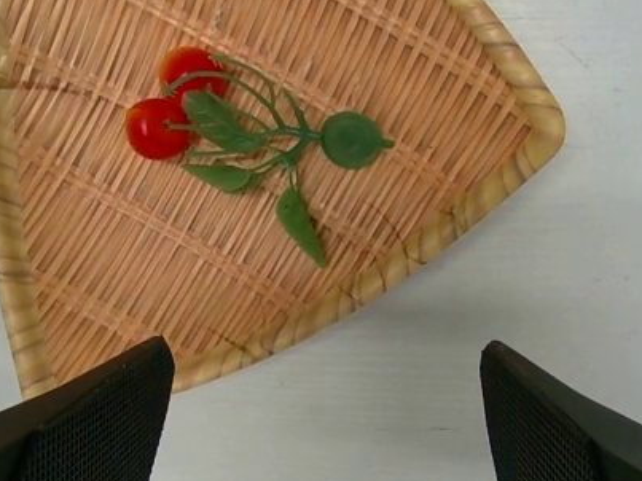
1. The surface at column 271, row 405 is how far from the camera, in centimeters? Use a full sentence.
The range from the camera to the surface at column 271, row 405 is 29.9 centimetres.
2. I'd like the distance from the camera to the surface at column 440, row 373. Measure in centimeters. Use a full sentence.
In camera coordinates, the surface at column 440, row 373 has a depth of 28.0 centimetres.
3. What's the camera's distance to the surface at column 308, row 223, in centimeters? Use a full sentence.
From the viewpoint of this photo, the surface at column 308, row 223 is 24.5 centimetres away.
4. what is distance of the surface at column 268, row 402 to the camera
Measure in centimeters. Use a full sentence.
The camera is separated from the surface at column 268, row 402 by 29.8 centimetres.
5. hey which is further back, the surface at column 551, row 136 or the surface at column 566, row 46
Use a full sentence.
From the camera's viewpoint, the farther of the surface at column 551, row 136 and the surface at column 566, row 46 is the surface at column 566, row 46.
